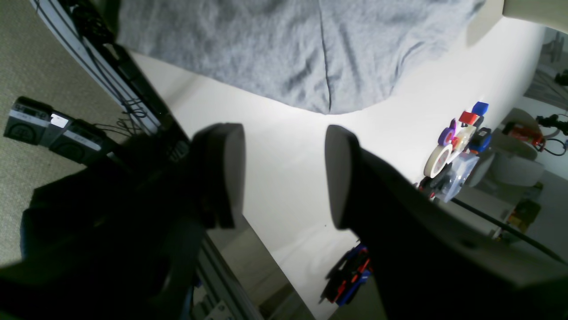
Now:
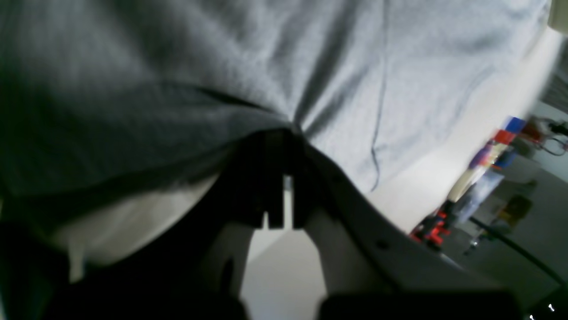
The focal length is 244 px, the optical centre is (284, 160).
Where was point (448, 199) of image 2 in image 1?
[425, 174]
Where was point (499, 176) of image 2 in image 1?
[476, 157]
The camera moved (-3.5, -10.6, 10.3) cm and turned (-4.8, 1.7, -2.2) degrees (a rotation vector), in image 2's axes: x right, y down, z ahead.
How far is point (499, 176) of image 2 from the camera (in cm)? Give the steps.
Same point in image 1: (476, 157)
Lens distortion: small
Corrected for the turn = (476, 157) rotated by (4.8, -1.7, 2.2) degrees = (465, 144)
Shift in x = 465 - 499 = -34 px
Pixels from centre = 465 - 284 = 181 px
Depth = (focal length · move right - pixels from centre · move ahead) / shift = (244 · (-3.5) - 181 · 10.3) / (-34) = (-854 - 1864.3) / (-34) = -2718.3 / (-34) = 80.0 cm
